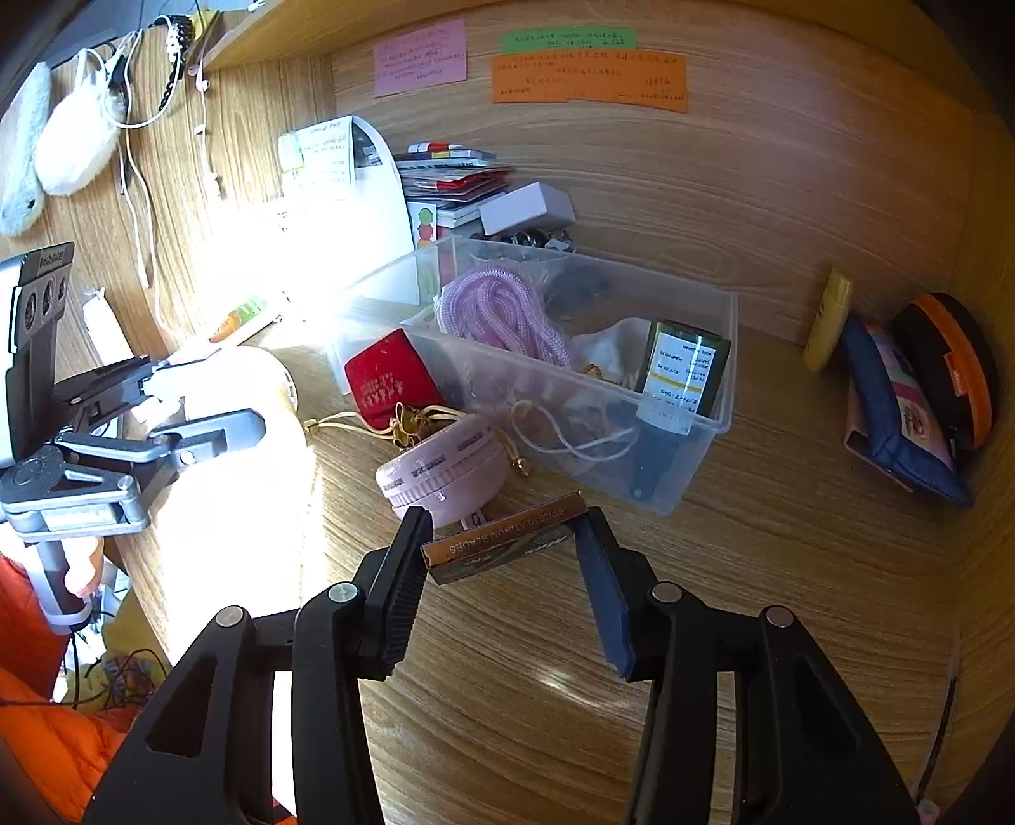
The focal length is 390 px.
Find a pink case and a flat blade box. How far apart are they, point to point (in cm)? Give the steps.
Pink case: pixel (445, 473), depth ~ 15.8 cm
Flat blade box: pixel (508, 538), depth ~ 9.9 cm
Difference in the image plane ~ 2.7 cm
Depth difference = 15.8 - 9.9 = 5.9 cm
Distance = sqrt(difference in the image plane**2 + depth difference**2) = sqrt(2.7**2 + 5.9**2) = 6.5 cm
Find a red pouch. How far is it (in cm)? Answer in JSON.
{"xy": [387, 381], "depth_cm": 22.3}
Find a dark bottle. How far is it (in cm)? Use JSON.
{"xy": [686, 372], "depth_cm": 15.9}
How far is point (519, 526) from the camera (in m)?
0.102
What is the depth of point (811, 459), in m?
0.213
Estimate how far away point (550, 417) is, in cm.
19.3
